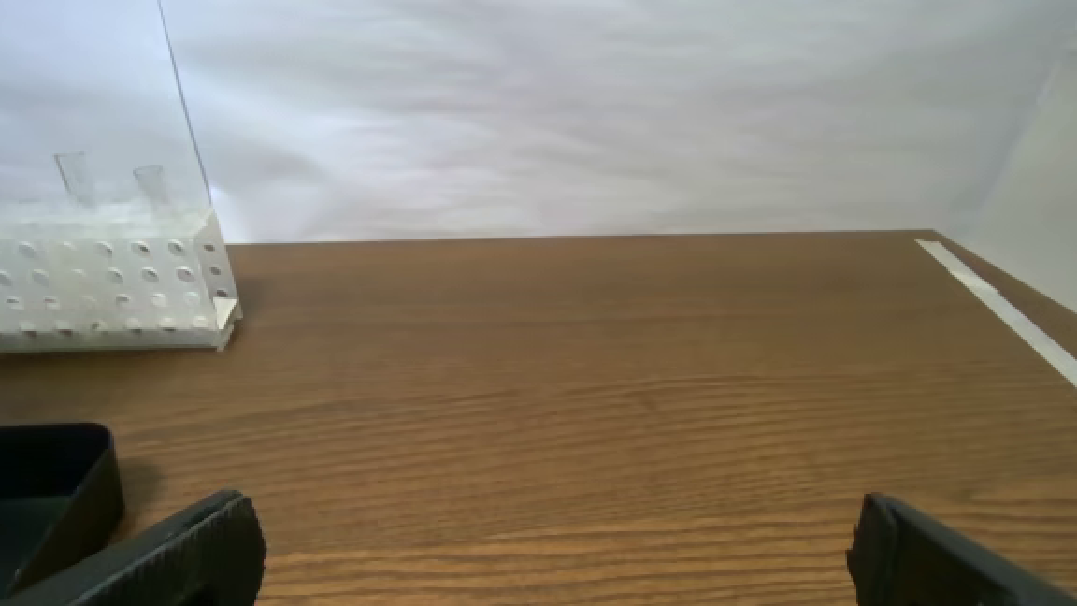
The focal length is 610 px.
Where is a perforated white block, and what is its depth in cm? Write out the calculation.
Pixel: (105, 279)
Endpoints: (96, 213), (100, 349)
Apparent size = √((100 - 96)² + (349 - 213)²) = 136 px
Actual size ≈ 9.4 cm
Distance from the camera = focal length · actual size / apparent size = 610 · 9.4 / 136 = 42.2 cm
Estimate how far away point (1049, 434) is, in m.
0.40
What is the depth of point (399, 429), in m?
0.37
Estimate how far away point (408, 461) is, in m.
0.35
